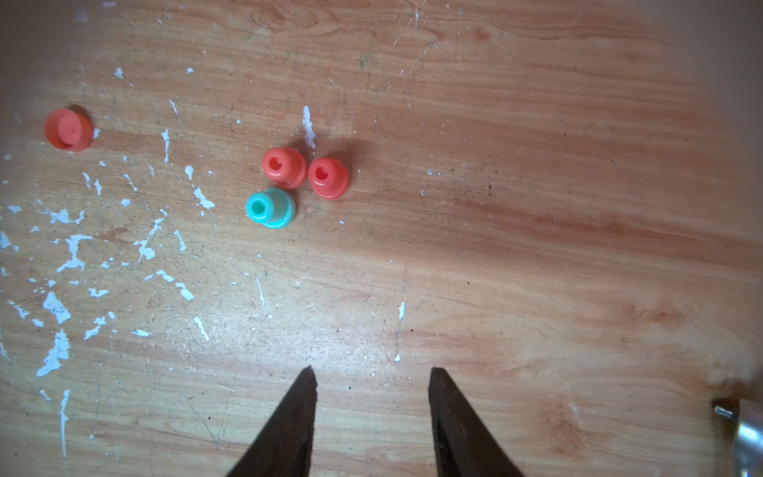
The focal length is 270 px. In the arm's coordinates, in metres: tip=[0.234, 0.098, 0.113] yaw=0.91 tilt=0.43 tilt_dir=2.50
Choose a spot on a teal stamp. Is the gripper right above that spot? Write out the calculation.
Teal stamp: pixel (270, 208)
Where the gripper would land: (376, 302)
Gap right in the image ≈ -0.064 m
Gap up in the image ≈ 0.061 m
Image right, in the arm's axes = (cos(yaw), sin(yaw)) = (cos(0.91), sin(0.91)) = (0.614, 0.790)
Image up, in the arm's axes = (-sin(yaw), cos(yaw)) = (-0.790, 0.614)
Move = gap right × image right + gap up × image up = -0.064 × (0.614, 0.790) + 0.061 × (-0.790, 0.614) = (-0.087, -0.013) m
Target = tip + move = (0.234, 0.098) + (-0.087, -0.013) = (0.147, 0.085) m
Length of the move = √((-0.087)² + (-0.013)²) = 0.088 m
Lined up (within 0.02 m)? 0.088 ≥ 0.02, so no
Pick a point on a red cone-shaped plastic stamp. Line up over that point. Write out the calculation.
Red cone-shaped plastic stamp: pixel (284, 167)
Where the gripper would land: (376, 302)
Gap right in the image ≈ -0.055 m
Gap up in the image ≈ 0.084 m
Image right, in the arm's axes = (cos(yaw), sin(yaw)) = (cos(0.91), sin(0.91)) = (0.614, 0.790)
Image up, in the arm's axes = (-sin(yaw), cos(yaw)) = (-0.790, 0.614)
Move = gap right × image right + gap up × image up = -0.055 × (0.614, 0.790) + 0.084 × (-0.790, 0.614) = (-0.100, 0.008) m
Target = tip + move = (0.234, 0.098) + (-0.100, 0.008) = (0.134, 0.106) m
Length of the move = √((-0.100)² + 0.008²) = 0.100 m
Lined up to begin with (within 0.02 m)? 0.100 ≥ 0.02, so no
